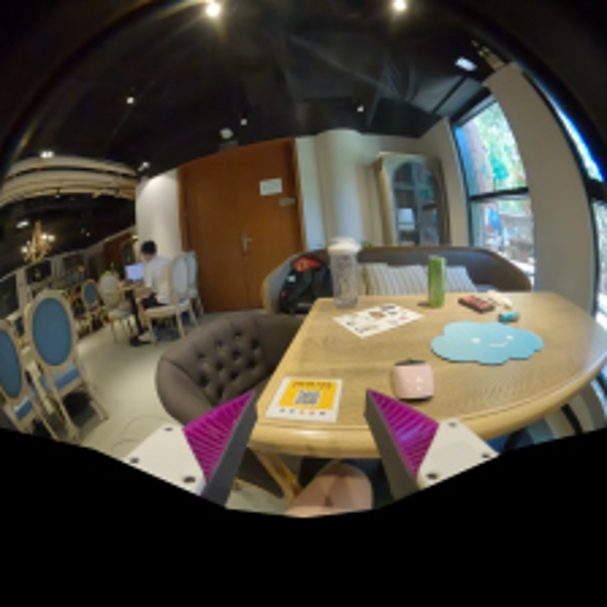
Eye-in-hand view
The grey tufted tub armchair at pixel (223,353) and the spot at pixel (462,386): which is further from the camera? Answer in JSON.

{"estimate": "grey tufted tub armchair at pixel (223,353)"}

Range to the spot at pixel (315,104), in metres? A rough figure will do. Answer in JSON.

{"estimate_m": 2.15}

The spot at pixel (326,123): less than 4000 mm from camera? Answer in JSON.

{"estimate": true}

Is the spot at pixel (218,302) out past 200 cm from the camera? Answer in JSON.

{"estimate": true}

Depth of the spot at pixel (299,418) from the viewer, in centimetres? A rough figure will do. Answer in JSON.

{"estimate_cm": 30}

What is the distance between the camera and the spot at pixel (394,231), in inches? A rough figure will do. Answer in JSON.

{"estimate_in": 102}

